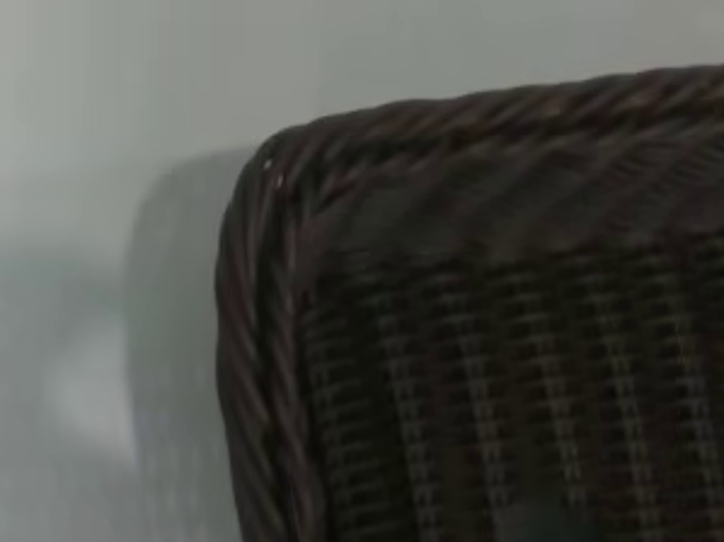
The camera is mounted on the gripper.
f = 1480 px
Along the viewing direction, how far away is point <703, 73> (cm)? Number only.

28.5

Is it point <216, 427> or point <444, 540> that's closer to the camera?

point <444, 540>

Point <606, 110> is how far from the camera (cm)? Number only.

28.6

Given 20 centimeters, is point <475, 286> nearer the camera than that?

No.

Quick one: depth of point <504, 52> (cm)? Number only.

38.9

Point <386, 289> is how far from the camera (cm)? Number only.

36.6

